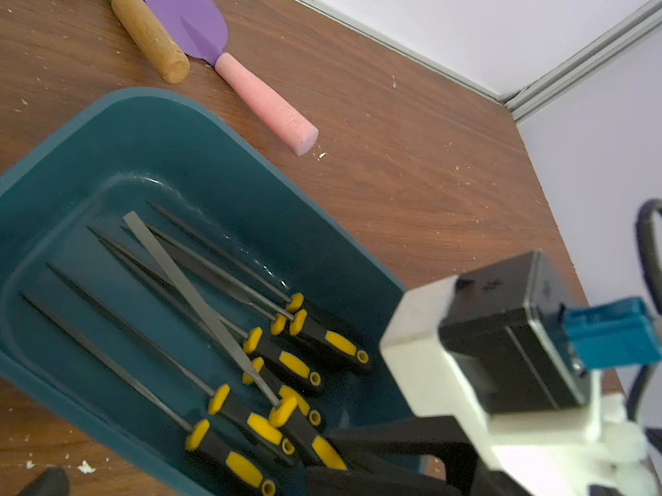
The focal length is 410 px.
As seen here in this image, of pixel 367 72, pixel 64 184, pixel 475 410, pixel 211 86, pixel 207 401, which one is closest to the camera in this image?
pixel 475 410

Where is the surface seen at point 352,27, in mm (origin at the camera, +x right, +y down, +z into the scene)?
(23, -257, 526)

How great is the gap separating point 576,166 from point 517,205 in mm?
135

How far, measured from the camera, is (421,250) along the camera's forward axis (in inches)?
17.21

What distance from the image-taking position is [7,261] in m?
0.181

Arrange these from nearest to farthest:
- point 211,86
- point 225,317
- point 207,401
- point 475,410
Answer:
point 475,410 < point 207,401 < point 225,317 < point 211,86

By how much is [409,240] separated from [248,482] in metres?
0.274

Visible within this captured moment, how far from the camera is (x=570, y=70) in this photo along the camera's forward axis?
0.690 m

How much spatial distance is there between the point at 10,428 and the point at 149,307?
0.283ft

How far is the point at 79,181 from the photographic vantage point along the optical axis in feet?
0.707

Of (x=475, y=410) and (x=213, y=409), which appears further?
(x=213, y=409)

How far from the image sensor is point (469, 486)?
16.0 cm

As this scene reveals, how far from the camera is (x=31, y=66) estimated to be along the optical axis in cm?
24.1

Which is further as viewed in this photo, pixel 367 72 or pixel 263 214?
pixel 367 72

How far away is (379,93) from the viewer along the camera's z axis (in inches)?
19.88

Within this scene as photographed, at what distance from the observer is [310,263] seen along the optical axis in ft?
0.930

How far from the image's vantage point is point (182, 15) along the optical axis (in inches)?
13.11

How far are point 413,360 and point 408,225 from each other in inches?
13.00

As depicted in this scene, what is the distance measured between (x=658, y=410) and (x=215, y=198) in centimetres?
61.4

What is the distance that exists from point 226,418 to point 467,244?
0.354m

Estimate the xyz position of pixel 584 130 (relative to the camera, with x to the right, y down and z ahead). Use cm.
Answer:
(36.5, -16.3, 67.9)

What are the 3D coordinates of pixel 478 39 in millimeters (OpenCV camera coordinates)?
(202, -274, 622)

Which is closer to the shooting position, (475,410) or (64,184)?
(475,410)
